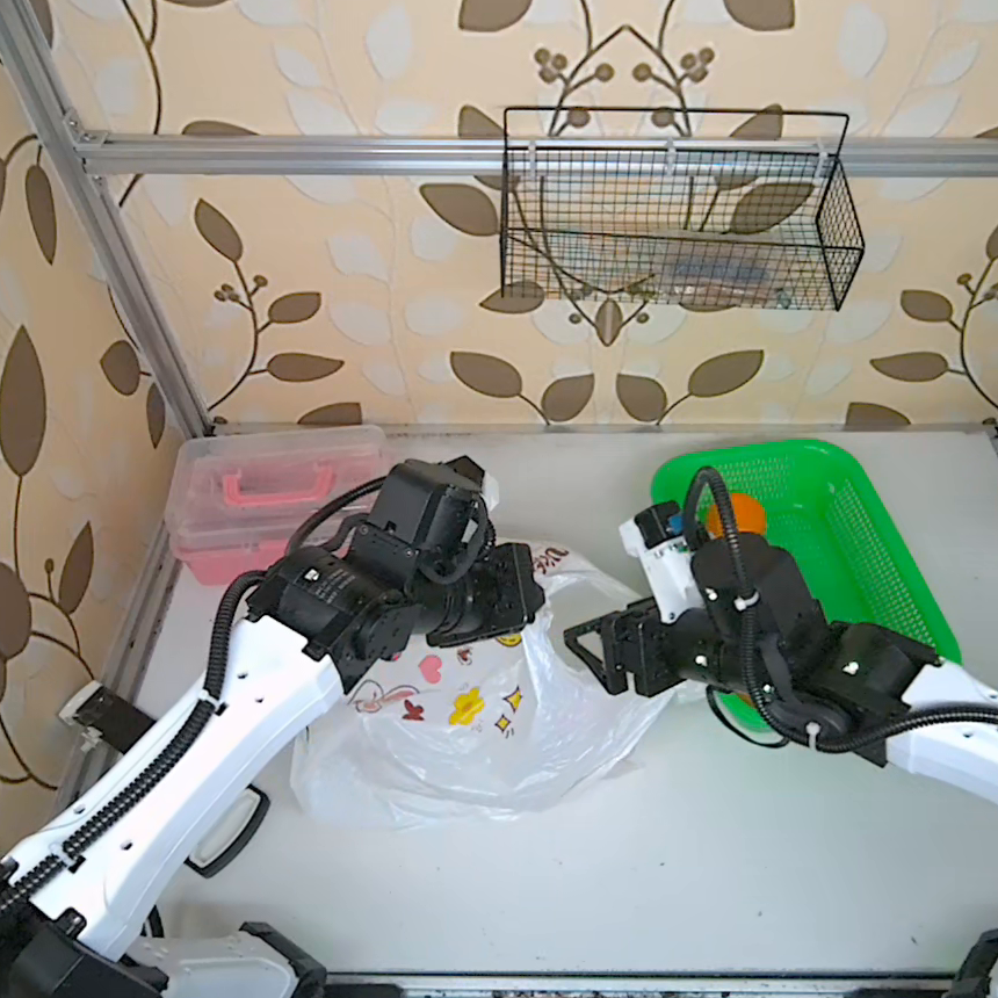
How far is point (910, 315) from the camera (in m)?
1.125
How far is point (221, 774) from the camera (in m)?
0.449
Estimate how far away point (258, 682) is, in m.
0.475
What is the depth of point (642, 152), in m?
0.925
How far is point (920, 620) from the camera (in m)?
0.933
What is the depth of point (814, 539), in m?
1.103
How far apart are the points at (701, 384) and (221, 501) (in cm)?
66.0
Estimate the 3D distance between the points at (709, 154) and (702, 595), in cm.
57.0
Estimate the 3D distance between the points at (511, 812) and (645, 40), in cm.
77.2
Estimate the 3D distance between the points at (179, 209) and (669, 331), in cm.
62.4
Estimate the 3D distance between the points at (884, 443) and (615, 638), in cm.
72.9
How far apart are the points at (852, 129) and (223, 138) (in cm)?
68.7
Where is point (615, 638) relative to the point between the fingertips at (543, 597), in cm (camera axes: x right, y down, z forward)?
5.7, 2.5, -8.3
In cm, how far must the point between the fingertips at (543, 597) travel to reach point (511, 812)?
20.4
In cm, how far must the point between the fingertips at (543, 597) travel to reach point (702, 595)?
20.9
